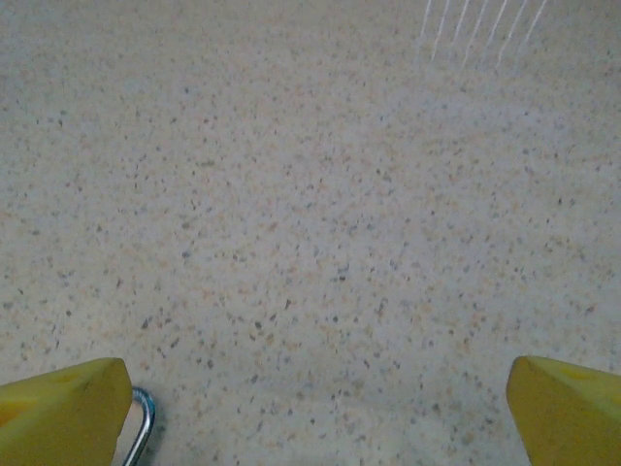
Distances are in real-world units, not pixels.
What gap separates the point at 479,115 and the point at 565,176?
0.215ft

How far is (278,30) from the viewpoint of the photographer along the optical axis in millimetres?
305

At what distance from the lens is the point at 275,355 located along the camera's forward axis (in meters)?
0.155

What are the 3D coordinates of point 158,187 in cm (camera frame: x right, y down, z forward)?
(-8.3, -2.7, 20.5)

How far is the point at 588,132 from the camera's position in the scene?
24.0 centimetres

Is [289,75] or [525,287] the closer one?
[525,287]

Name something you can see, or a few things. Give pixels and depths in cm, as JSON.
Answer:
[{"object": "curved metal shackle", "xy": [145, 428], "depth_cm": 13.6}]

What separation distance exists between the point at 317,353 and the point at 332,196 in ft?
0.280

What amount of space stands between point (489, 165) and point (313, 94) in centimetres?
12.1

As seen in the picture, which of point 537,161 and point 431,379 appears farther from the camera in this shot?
point 537,161

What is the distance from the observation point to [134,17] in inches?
12.28

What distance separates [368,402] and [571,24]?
36.2 cm

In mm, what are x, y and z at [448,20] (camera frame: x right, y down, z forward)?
(116, -184, 320)

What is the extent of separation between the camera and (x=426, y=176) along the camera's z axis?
0.706 feet

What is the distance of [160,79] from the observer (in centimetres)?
26.4

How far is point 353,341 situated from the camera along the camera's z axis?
0.522ft

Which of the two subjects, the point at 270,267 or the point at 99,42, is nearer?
the point at 270,267

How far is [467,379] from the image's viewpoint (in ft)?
0.495
